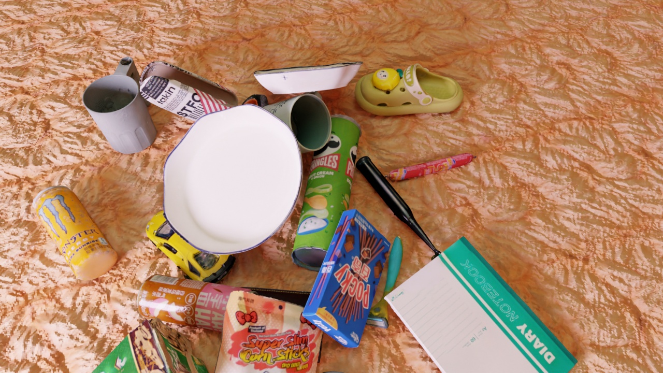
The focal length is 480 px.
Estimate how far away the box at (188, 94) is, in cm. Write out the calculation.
Opposite edges: (144, 68), (236, 105)
Real size across the view: about 16.2 cm
Size in pixels = sqrt((236 - 144)^2 + (105 - 68)^2) = 99 px
Distance from the camera = focal length * real size / size in pixels = 480 * 16.2 / 99 = 78.5 cm
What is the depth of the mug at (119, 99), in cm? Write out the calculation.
Opposite edges: (103, 77), (149, 146)
Real size across the view: about 13.6 cm
Size in pixels = sqrt((149 - 103)^2 + (146 - 77)^2) = 83 px
Distance from the camera = focal length * real size / size in pixels = 480 * 13.6 / 83 = 78.7 cm
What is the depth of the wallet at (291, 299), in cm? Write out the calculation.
Opposite edges: (246, 287), (319, 362)
Real size across the view: about 13.8 cm
Size in pixels = sqrt((319 - 246)^2 + (362 - 287)^2) = 105 px
Distance from the camera = focal length * real size / size in pixels = 480 * 13.8 / 105 = 63.1 cm
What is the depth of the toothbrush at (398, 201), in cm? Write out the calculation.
Opposite edges: (359, 158), (438, 255)
Real size across the view: about 18.7 cm
Size in pixels = sqrt((438 - 359)^2 + (255 - 158)^2) = 125 px
Distance from the camera = focal length * real size / size in pixels = 480 * 18.7 / 125 = 71.8 cm
